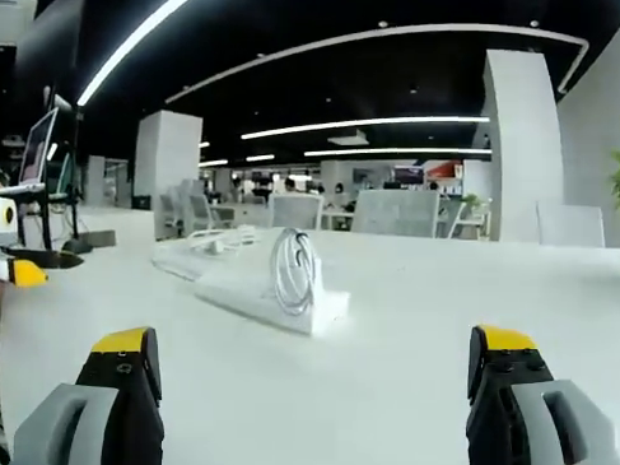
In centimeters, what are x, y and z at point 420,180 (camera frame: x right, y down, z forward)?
(192.3, -88.8, 433.2)

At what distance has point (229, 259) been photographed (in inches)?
23.56

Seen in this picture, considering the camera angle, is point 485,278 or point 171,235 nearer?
point 485,278

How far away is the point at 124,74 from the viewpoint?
2875 mm

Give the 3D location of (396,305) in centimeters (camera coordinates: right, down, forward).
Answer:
(11.9, 10.2, 35.1)

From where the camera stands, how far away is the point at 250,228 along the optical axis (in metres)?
0.76

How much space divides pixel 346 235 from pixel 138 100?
480.6cm

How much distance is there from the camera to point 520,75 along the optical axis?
1.85 m

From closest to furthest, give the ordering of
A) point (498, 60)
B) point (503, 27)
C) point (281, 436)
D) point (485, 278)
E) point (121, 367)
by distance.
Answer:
point (121, 367) → point (281, 436) → point (485, 278) → point (503, 27) → point (498, 60)

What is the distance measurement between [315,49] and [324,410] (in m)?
3.42

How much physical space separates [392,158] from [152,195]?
4221 mm

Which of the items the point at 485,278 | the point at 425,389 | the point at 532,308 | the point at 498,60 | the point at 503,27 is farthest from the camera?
the point at 498,60

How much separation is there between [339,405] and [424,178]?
15.422ft

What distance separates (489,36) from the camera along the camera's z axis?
1790 millimetres

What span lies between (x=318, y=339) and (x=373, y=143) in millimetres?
4836

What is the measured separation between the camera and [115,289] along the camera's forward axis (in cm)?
33.5

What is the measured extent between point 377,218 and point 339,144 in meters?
3.68

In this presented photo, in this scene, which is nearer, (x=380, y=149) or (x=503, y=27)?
(x=503, y=27)

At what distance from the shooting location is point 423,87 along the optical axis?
3.15 meters

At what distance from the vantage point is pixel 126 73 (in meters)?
2.86

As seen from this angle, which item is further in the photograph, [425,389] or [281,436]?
[425,389]

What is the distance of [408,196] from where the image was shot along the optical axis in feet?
4.11

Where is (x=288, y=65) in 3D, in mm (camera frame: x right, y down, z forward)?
(-301, -2233, 3112)
